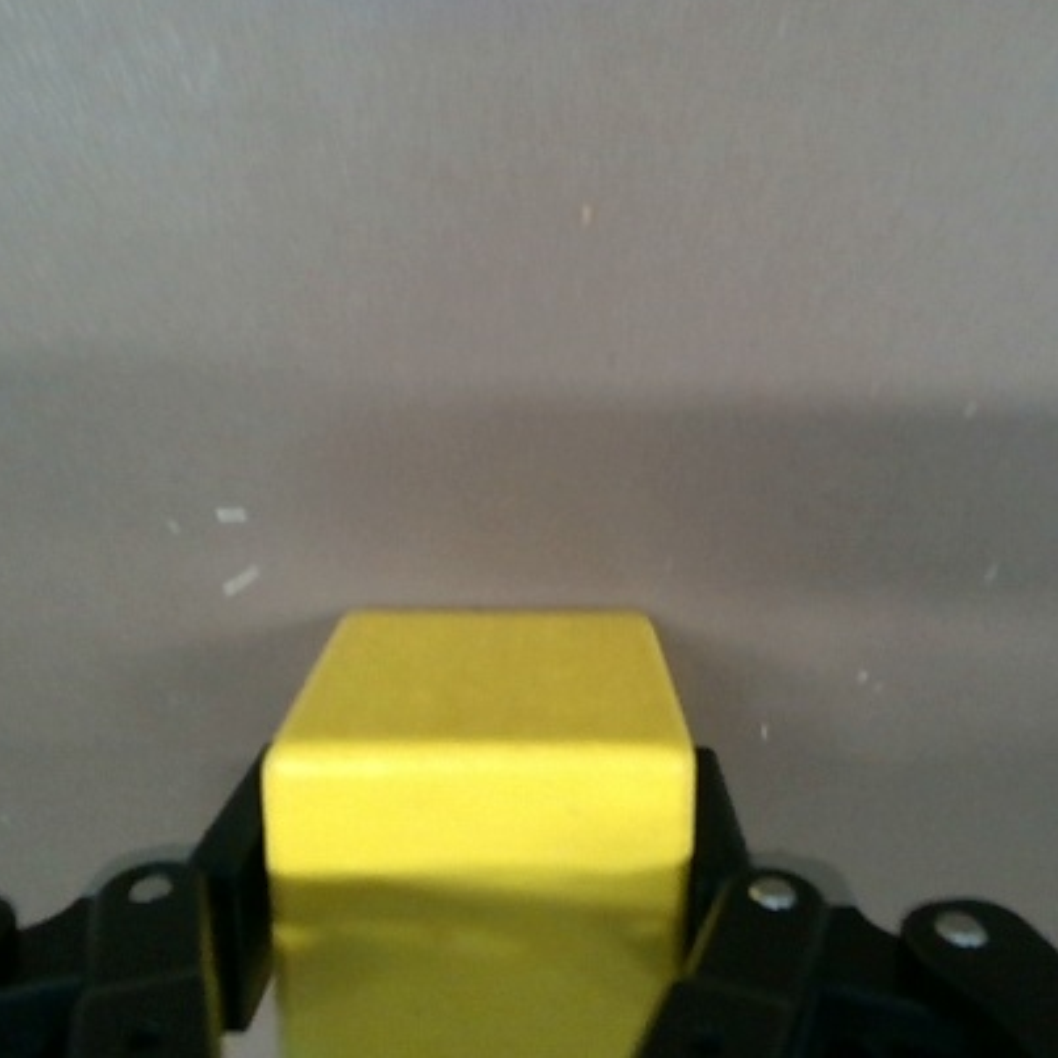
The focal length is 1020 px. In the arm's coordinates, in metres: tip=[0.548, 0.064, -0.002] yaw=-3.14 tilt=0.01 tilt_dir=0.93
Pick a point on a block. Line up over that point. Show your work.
Block: at (484, 770)
Where the gripper would land: (496, 801)
Offset right in the image ≈ 0.002 m
Offset up in the image ≈ 0.026 m
Image right, in the arm's axes = (cos(yaw), sin(yaw)) = (cos(-3.14), sin(-3.14)) = (-1.000, -0.002)
Image up, in the arm's axes = (-sin(yaw), cos(yaw)) = (0.002, -1.000)
Move = offset right · image right + offset up · image up = 0.002 · (-1.000, -0.002) + 0.026 · (0.002, -1.000) = (-0.002, -0.026) m
Target = tip + move = (0.548, 0.064) + (-0.002, -0.026) = (0.546, 0.038) m
Distance to move = √((-0.002)² + (-0.026)²) = 0.026 m
Lined up already (within 0.02 m)? 0.026 ≥ 0.02, so no
